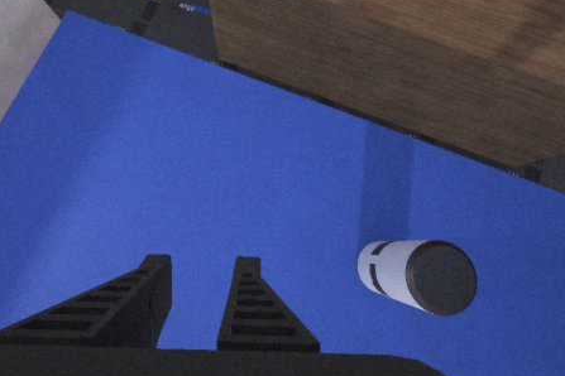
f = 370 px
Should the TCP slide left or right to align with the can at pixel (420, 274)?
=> right
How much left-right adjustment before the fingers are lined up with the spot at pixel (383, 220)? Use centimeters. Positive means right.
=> 15
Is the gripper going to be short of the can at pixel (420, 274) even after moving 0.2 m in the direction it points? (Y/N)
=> N
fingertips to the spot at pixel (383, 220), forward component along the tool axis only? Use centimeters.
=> 27
